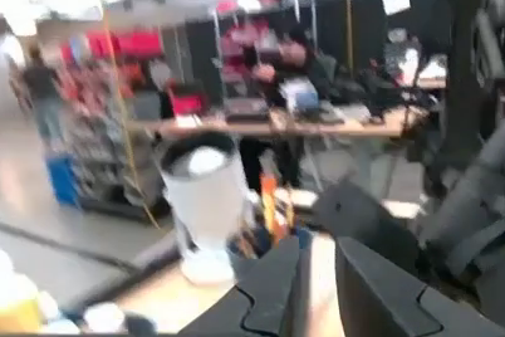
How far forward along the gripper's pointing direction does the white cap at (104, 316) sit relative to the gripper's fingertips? 177 millimeters.
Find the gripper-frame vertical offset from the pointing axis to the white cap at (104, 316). Shift 156 millimeters down.
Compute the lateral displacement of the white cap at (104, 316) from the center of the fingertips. I'd say 155 millimeters left.
